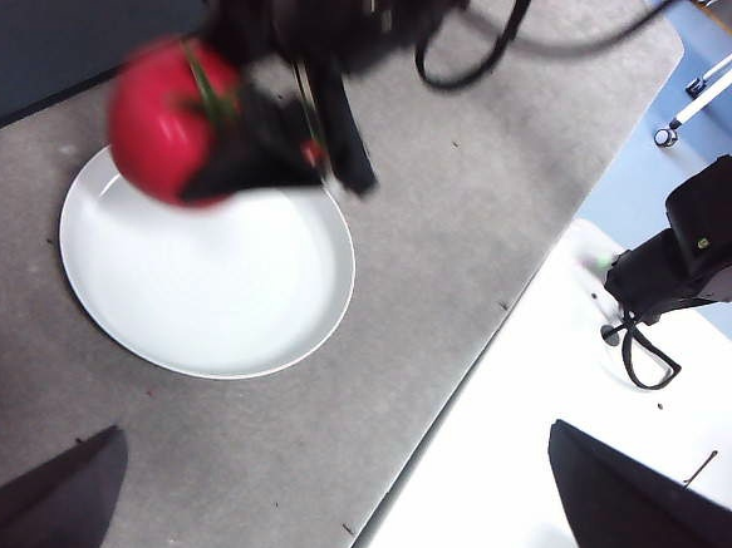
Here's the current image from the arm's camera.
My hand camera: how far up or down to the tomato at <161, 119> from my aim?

5.8cm up

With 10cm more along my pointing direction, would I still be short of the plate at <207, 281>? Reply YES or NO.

YES

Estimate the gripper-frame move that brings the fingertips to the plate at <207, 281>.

8.6cm left, then 4.6cm down, then 24.5cm forward

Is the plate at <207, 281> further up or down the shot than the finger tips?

Up

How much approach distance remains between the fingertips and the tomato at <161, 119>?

Approx. 16.7cm

